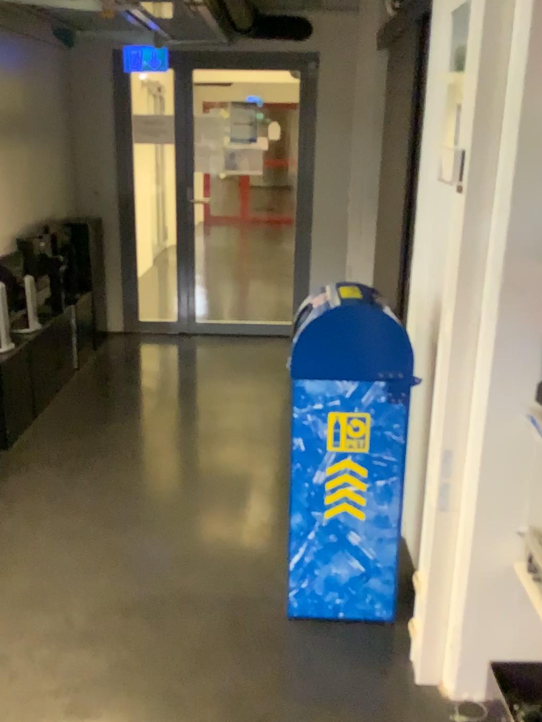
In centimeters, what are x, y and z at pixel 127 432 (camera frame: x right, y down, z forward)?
(-77, 38, 433)

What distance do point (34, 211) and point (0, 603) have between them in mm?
2900

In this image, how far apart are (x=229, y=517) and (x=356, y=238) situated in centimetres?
226

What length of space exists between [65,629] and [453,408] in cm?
143

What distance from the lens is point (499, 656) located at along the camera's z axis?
2.26 metres

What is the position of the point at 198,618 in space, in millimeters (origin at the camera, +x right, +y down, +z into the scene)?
(-244, 861, 2682)

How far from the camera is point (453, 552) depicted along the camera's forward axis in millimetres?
2247

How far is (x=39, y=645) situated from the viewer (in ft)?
8.24

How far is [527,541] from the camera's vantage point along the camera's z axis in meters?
2.07

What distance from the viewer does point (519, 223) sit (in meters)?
1.96

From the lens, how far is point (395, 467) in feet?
8.33

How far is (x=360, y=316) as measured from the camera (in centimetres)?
243

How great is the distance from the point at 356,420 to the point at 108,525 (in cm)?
133

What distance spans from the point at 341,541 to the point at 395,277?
2.01m

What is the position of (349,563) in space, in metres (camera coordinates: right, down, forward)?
(0.25, 0.66, 2.62)

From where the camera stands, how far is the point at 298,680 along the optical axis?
7.84ft

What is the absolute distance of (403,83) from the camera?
4.08 meters

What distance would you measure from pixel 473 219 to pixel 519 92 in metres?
0.37
